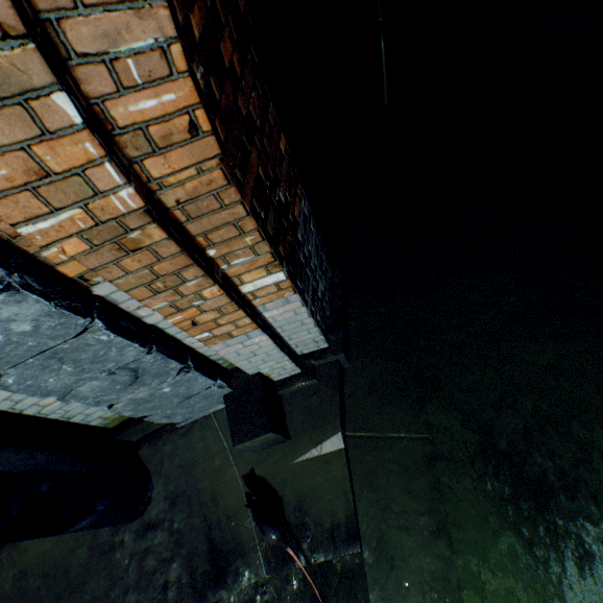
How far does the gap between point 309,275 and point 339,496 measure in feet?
5.82

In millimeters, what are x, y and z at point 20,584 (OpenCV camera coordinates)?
(-2465, 2485, 2853)

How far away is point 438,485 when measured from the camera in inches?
106

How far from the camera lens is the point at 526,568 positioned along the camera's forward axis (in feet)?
8.01

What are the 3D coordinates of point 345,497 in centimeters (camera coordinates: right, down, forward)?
(35, 156, 265)

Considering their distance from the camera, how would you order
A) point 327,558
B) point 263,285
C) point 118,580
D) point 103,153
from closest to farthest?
1. point 103,153
2. point 263,285
3. point 327,558
4. point 118,580

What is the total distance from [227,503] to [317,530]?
79 centimetres

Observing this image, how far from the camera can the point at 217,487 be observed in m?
2.88

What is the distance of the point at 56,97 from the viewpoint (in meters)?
0.82

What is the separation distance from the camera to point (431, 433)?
2991mm

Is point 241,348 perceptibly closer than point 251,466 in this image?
Yes

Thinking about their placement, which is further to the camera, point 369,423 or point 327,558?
point 369,423

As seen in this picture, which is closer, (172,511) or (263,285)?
(263,285)

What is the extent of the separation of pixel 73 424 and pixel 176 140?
246 cm

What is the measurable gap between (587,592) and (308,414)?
2.23 metres

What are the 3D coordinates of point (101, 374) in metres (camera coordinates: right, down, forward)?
(-1.12, 0.41, 1.85)

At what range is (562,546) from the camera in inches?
96.2

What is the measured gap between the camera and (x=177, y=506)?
2.90m

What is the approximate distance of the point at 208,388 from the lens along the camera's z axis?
2.50 meters

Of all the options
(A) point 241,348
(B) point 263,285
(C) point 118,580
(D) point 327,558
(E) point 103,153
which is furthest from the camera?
(C) point 118,580

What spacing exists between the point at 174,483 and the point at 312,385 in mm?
1499

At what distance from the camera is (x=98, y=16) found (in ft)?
2.66

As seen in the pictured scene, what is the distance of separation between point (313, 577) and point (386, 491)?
85 centimetres
